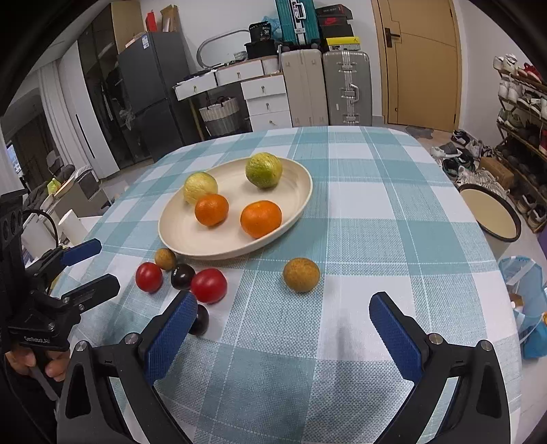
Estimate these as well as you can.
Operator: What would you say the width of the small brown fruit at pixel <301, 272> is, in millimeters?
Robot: 28
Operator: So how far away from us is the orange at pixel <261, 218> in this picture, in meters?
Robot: 0.197
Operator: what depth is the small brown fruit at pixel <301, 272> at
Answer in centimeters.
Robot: 15.4
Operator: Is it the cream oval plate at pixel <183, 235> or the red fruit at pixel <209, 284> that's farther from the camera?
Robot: cream oval plate
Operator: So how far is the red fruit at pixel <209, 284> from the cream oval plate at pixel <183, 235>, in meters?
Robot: 0.112
